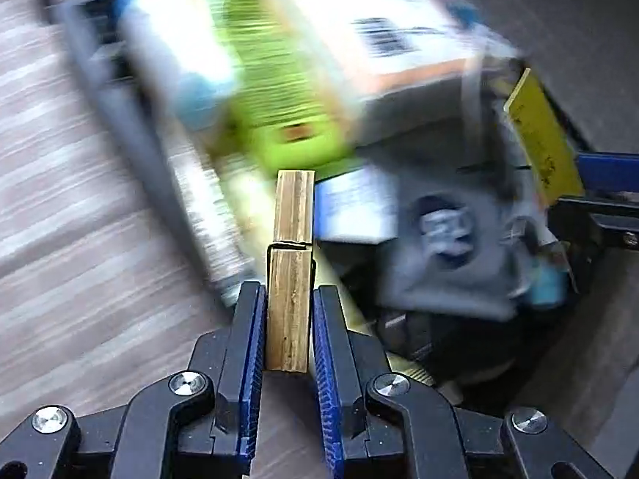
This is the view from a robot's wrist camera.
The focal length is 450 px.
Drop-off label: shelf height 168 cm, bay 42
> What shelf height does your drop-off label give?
168 cm
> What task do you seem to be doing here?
Moving a gripped item over a bin
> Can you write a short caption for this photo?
A robot gripper holds a small wooden piece above a dark bin crammed with mixed items.
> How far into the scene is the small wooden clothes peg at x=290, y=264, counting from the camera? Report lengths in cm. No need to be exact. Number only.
13
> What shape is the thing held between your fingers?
It is a narrow, straight-sided rectangular piece.
